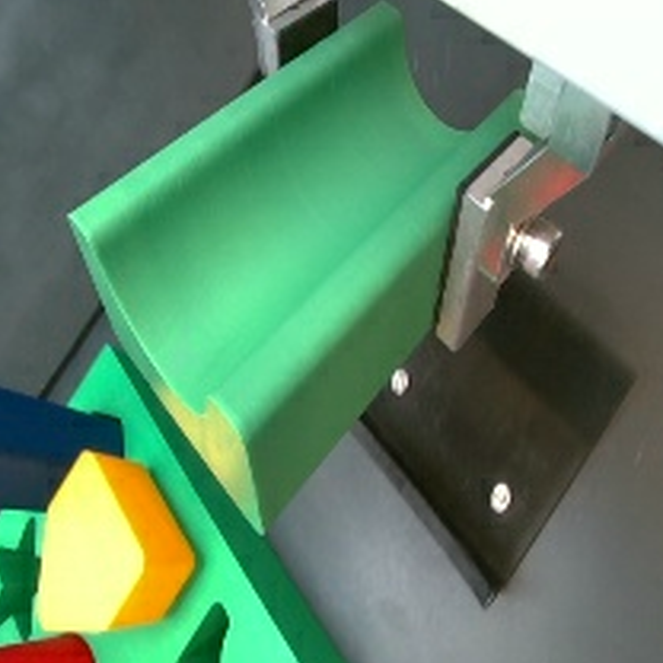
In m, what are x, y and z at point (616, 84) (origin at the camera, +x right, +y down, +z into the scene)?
(0.038, -0.025, 0.065)

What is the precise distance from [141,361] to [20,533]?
11.03 inches

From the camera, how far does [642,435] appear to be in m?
0.257

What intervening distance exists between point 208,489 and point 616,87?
28.4 centimetres

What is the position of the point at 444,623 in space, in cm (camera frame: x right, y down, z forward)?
(6.2, 12.1, 27.2)

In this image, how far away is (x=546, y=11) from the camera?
69 mm

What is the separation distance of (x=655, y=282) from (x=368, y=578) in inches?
8.11

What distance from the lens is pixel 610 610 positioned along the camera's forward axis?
24.5 cm

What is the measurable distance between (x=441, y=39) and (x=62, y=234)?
1.027 feet

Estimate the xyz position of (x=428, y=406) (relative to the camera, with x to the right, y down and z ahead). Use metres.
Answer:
(0.058, 0.033, 0.296)

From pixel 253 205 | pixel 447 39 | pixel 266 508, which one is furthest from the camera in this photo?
pixel 447 39

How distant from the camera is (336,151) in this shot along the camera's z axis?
14.7cm

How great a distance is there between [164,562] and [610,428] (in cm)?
23.8

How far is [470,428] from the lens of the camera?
0.930 ft

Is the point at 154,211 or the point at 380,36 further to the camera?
the point at 380,36

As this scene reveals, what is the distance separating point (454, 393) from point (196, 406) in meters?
0.209

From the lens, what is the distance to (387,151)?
0.154 metres

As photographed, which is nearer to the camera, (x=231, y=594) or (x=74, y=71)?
(x=231, y=594)

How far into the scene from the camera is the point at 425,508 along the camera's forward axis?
234 mm

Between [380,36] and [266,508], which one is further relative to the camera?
[380,36]

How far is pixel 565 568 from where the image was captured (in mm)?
257

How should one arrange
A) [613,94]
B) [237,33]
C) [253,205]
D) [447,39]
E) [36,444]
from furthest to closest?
[237,33] > [447,39] > [36,444] > [253,205] > [613,94]

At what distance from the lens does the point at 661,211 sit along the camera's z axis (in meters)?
0.278
